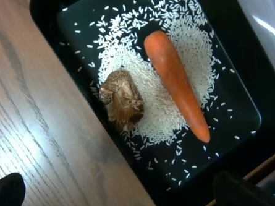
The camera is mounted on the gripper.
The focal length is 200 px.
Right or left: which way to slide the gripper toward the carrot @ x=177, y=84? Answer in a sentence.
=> For alignment with the carrot @ x=177, y=84, the direction of travel is right.
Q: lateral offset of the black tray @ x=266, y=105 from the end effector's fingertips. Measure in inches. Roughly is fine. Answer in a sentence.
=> The TCP must translate sideways to align with the black tray @ x=266, y=105, by 7 inches to the right.
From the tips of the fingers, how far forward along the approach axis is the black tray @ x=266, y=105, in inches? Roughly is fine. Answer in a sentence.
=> In the pointing direction, the distance still to close between the jaws and the black tray @ x=266, y=105 is 6 inches.
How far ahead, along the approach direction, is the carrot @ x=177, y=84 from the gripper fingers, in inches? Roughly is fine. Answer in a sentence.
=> Along where the gripper points, the separation between its tips and the carrot @ x=177, y=84 is 5 inches.
